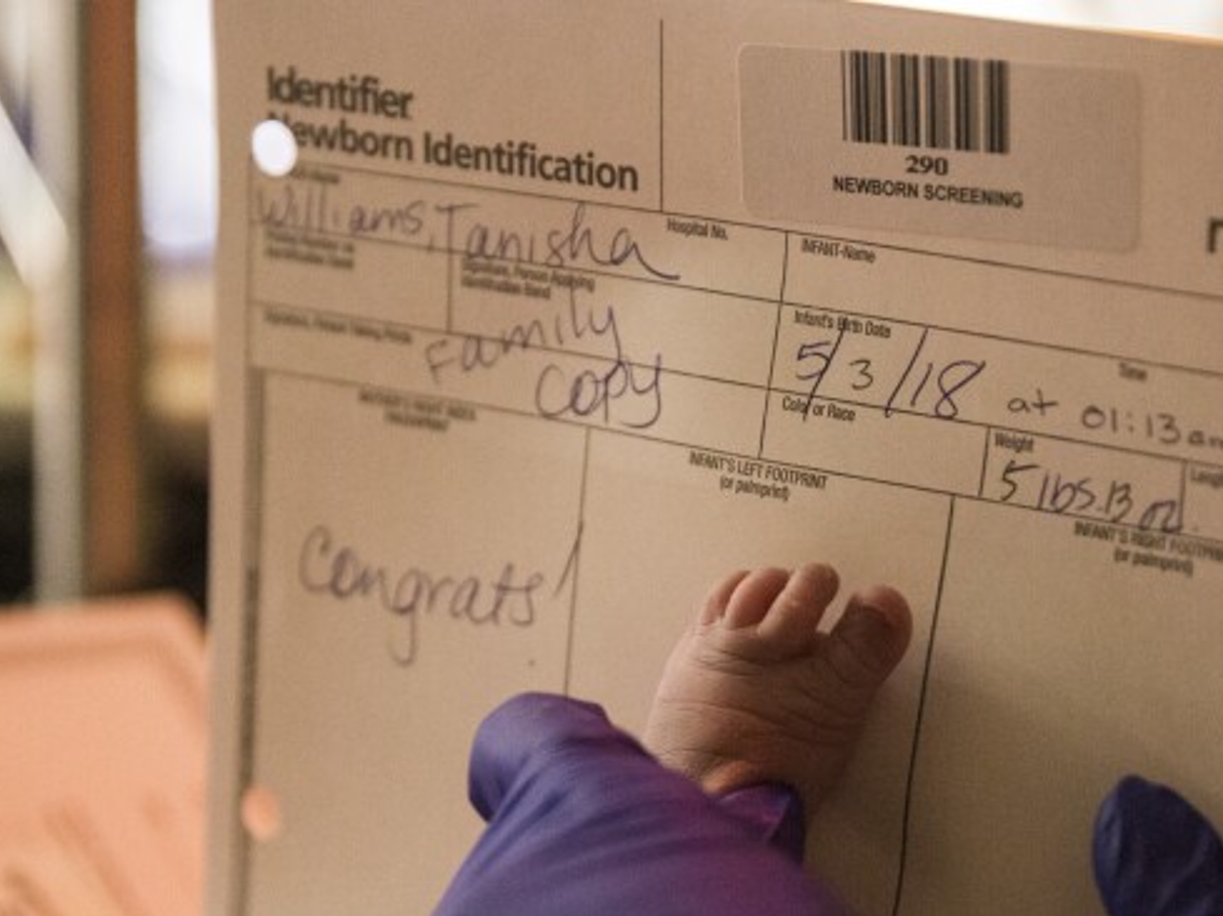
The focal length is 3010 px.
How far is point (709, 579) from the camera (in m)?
0.526
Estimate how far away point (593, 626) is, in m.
0.540
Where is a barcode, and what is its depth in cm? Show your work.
Position in the image: (924, 101)
Endpoints: (841, 91), (1006, 111)
Span in pixels = √((1006 − 841)² + (111 − 91)²) = 166 px
Actual span ≈ 2.7 cm
Distance = focal length × actual span / span in pixels = 3010 × 2.7 / 166 = 49.0 cm
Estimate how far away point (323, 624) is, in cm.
57.4
